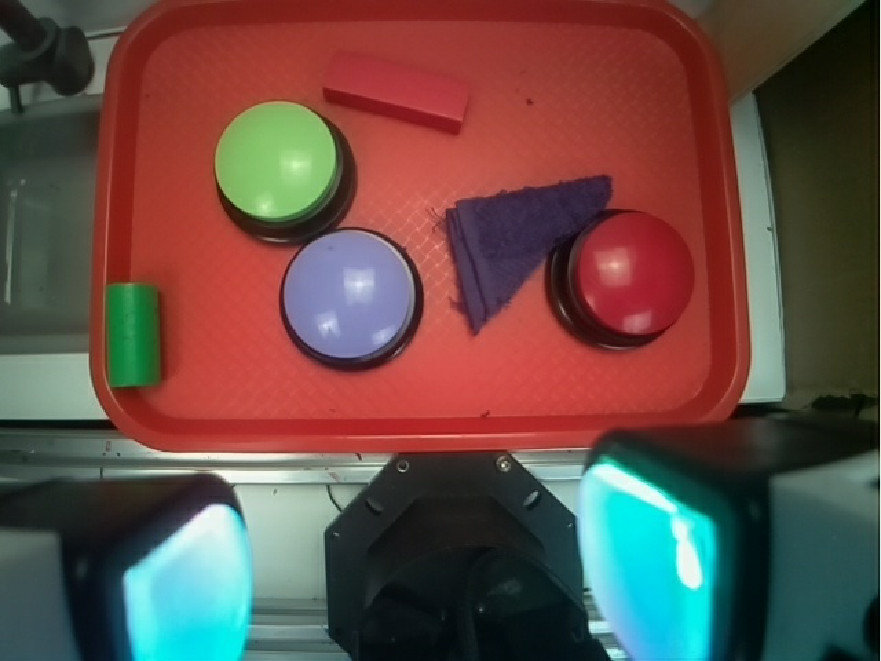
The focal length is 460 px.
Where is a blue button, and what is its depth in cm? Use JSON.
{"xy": [350, 298], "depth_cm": 25.4}
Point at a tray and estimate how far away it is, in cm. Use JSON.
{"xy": [413, 413], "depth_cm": 28.5}
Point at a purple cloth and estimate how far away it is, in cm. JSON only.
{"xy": [511, 241], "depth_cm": 27.4}
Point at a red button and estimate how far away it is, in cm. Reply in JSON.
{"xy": [633, 276], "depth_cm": 25.4}
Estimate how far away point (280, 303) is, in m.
0.263
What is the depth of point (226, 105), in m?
0.289
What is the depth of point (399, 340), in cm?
26.8
